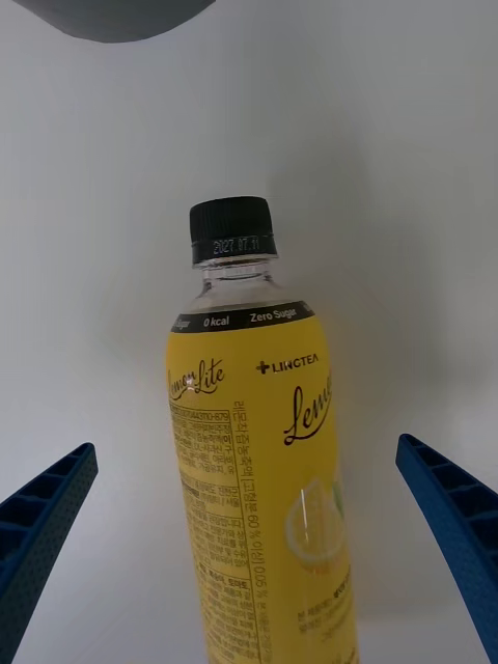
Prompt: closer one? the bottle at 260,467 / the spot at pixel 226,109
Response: The bottle at 260,467.

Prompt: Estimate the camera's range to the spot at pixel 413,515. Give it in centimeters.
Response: 18.3 centimetres.

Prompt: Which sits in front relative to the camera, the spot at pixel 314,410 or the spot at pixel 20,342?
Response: The spot at pixel 314,410.

